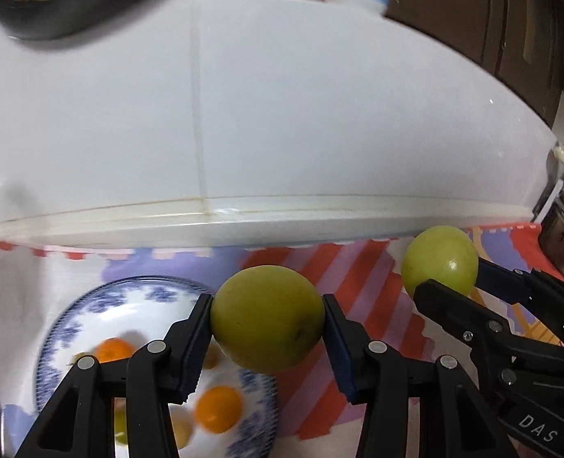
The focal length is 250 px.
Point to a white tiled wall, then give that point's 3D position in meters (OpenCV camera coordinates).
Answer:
(269, 121), at (-0.009, -0.089, 0.194)

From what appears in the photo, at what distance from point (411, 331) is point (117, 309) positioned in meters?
0.29

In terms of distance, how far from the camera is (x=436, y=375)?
0.07 metres

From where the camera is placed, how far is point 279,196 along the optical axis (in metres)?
0.25

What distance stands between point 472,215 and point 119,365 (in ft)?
1.47

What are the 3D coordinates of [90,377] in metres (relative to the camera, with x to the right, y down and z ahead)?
(-0.065, 0.051, 0.056)

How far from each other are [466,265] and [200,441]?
211mm

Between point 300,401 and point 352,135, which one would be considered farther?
point 352,135

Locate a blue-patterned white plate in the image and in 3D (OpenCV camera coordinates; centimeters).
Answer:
(118,309), at (-15.1, 7.4, 18.9)

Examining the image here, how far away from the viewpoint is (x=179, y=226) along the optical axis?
233mm

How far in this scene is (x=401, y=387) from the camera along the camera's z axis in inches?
2.45

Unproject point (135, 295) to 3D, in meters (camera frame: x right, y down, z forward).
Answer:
(-0.138, 0.063, 0.202)

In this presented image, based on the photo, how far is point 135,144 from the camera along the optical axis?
0.591ft

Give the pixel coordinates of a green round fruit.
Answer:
(268,319)

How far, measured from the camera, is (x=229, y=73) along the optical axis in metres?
0.16

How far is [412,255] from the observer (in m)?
0.14

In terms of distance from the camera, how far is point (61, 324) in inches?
6.14

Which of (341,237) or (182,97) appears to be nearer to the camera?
(182,97)

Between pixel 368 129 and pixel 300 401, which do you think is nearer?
pixel 300 401

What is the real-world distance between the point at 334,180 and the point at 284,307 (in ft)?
0.57
